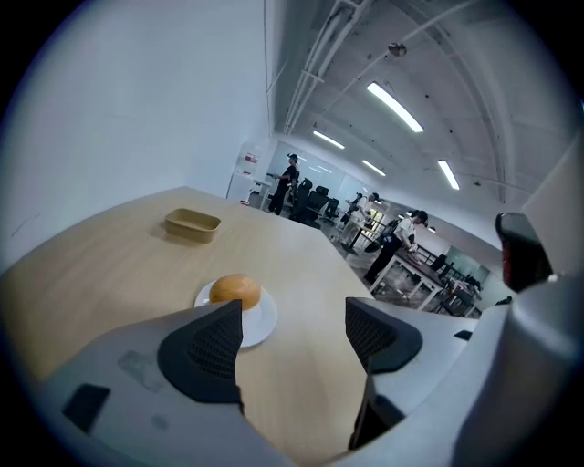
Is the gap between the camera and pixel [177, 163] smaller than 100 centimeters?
yes
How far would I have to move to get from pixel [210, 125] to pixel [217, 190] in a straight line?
78 centimeters
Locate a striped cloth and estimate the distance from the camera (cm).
not in this picture
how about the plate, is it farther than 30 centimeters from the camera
no
